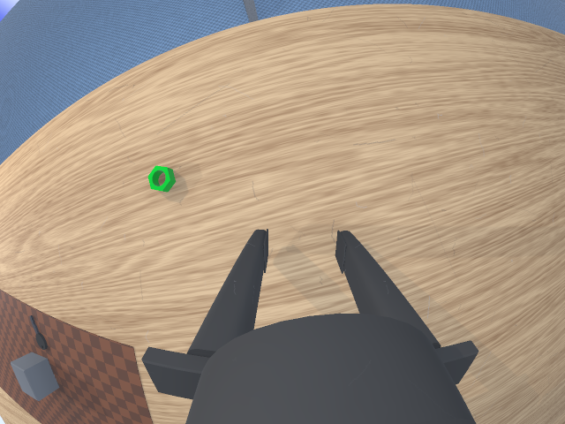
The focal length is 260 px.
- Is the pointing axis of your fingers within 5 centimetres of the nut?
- Nope.
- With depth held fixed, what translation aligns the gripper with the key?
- Left 28.2 centimetres, down 12.0 centimetres.
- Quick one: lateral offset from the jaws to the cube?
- Left 28.1 centimetres.
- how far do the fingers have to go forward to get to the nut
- Around 2.0 centimetres.
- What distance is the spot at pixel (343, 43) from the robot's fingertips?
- Around 14.5 centimetres.
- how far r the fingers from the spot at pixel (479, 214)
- Around 13.2 centimetres.
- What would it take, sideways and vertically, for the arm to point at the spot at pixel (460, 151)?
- Right 11.5 centimetres, up 5.8 centimetres.
